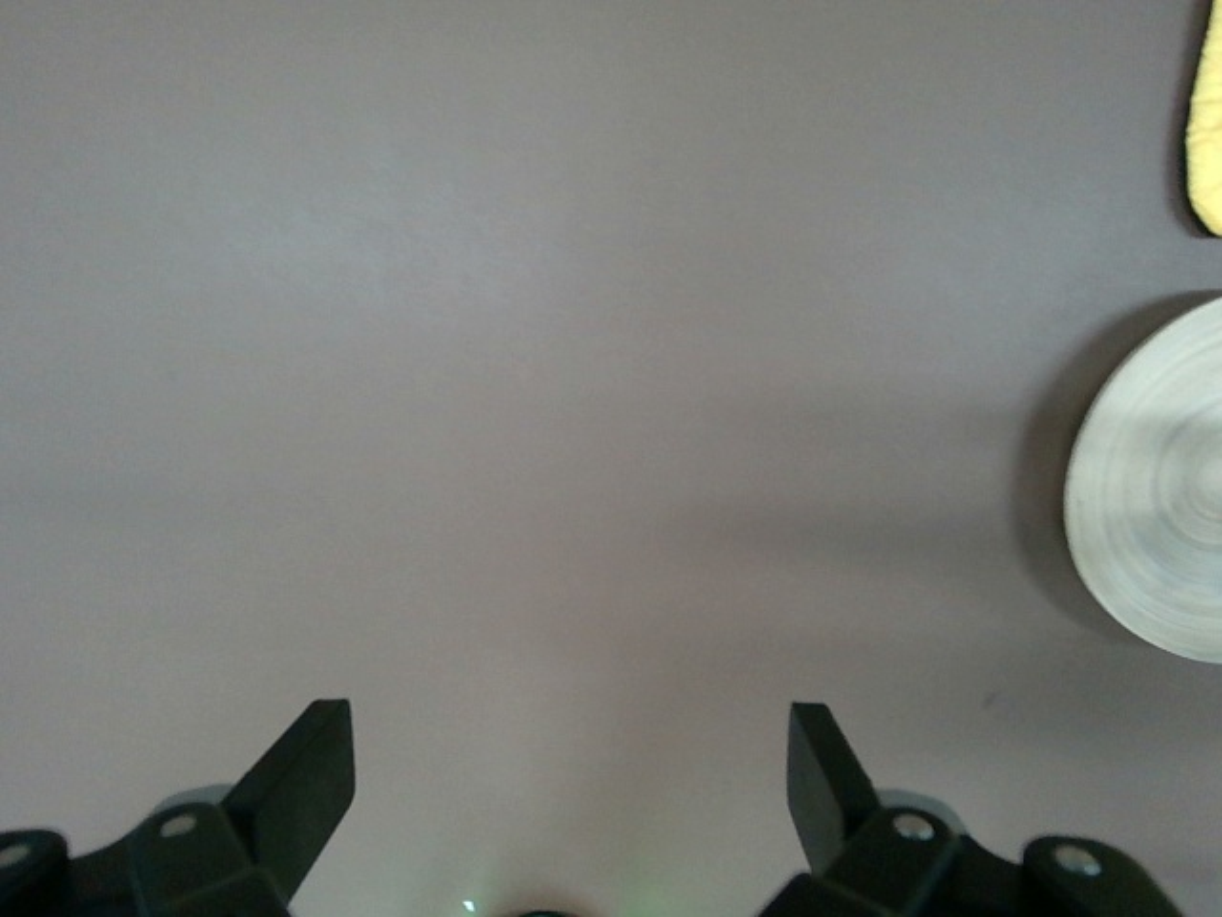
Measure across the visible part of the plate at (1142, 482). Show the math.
Physical span ≈ 23.8 cm
Edges: (1142, 344), (1142, 637)
Apparent span = 637 - 344 = 293 px
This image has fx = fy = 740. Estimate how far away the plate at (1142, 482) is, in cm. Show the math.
Depth = focal length * physical span / apparent span = 740 * 23.8 / 293 = 60.1 cm
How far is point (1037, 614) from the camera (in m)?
0.640
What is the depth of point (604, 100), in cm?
56.1
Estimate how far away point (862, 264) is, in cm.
58.3
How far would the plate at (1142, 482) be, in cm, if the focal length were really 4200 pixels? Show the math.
Depth = focal length * physical span / apparent span = 4200 * 23.8 / 293 = 341.2 cm
